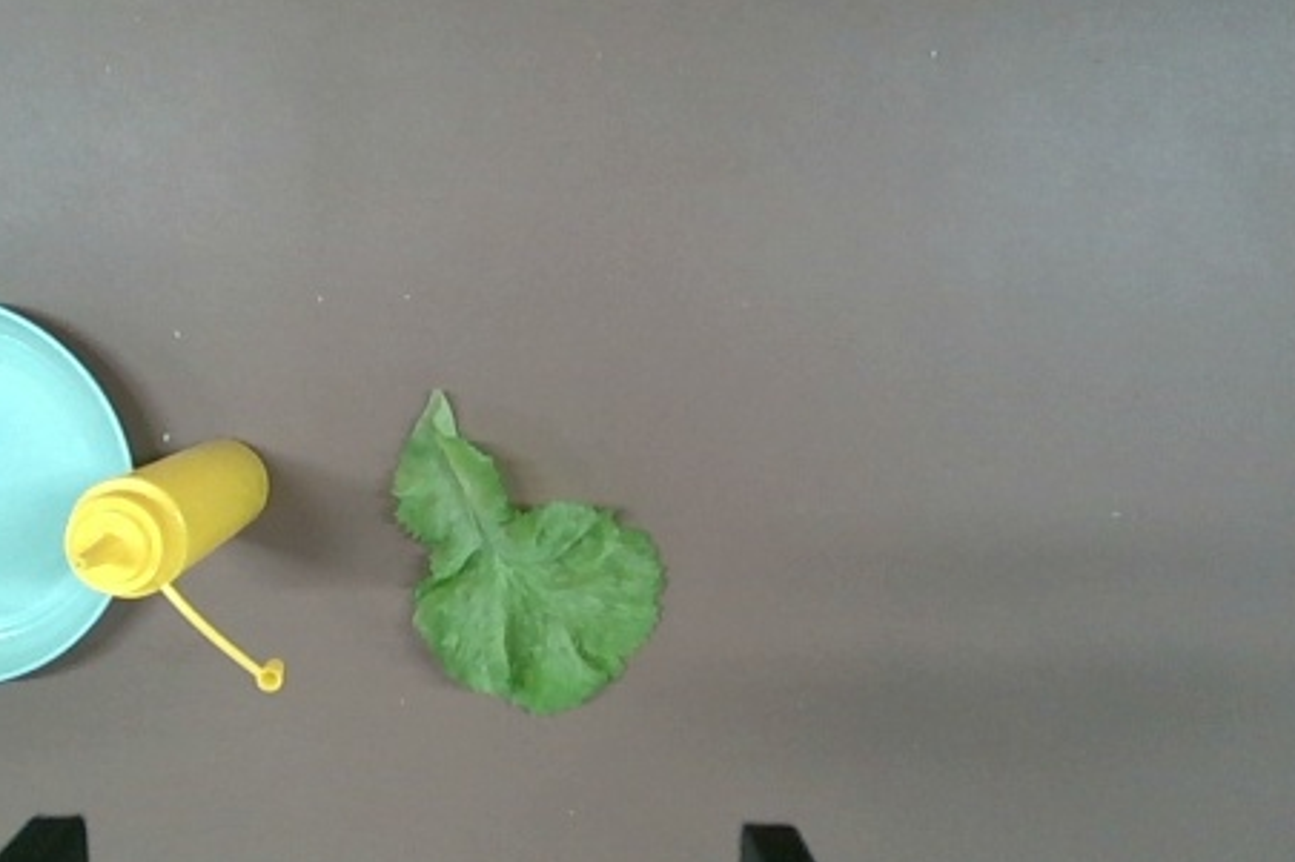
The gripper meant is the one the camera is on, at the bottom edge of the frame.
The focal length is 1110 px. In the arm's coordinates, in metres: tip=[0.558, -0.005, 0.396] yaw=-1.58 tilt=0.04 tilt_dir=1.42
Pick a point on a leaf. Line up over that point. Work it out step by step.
Leaf: at (537, 599)
Going straight down, the gripper lands at: (500, 480)
Error right in the picture ≈ 0.018 m
Error up in the picture ≈ -0.061 m
Picture right, in the arm's axes = (cos(yaw), sin(yaw)) = (cos(-1.58), sin(-1.58)) = (-0.009, -1.000)
Picture up, in the arm's axes = (-sin(yaw), cos(yaw)) = (1.000, -0.009)
Move = error right × picture right + error up × picture up = 0.018 × (-0.009, -1.000) + (-0.061) × (1.000, -0.009) = (-0.061, -0.017) m
New position = tip + move = (0.558, -0.005) + (-0.061, -0.017) = (0.497, -0.022) m
Length of the move = √((-0.061)² + (-0.017)²) = 0.063 m
Lined up already (within 0.02 m)? 0.063 ≥ 0.02, so no
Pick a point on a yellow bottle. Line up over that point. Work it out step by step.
Yellow bottle: at (156, 519)
Going straight down, the gripper lands at: (500, 480)
Error right in the picture ≈ -0.126 m
Error up in the picture ≈ 0.005 m, ignoring height (the point only appears below the landing spot because of the viewpoint)
Picture right, in the arm's axes = (cos(yaw), sin(yaw)) = (cos(-1.58), sin(-1.58)) = (-0.009, -1.000)
Picture up, in the arm's axes = (-sin(yaw), cos(yaw)) = (1.000, -0.009)
Move = error right × picture right + error up × picture up = -0.126 × (-0.009, -1.000) + 0.005 × (1.000, -0.009) = (0.006, 0.126) m
New position = tip + move = (0.558, -0.005) + (0.006, 0.126) = (0.564, 0.121) m
Length of the move = √(0.006² + 0.126²) = 0.126 m
Lined up already (within 0.02 m)? 0.126 ≥ 0.02, so no
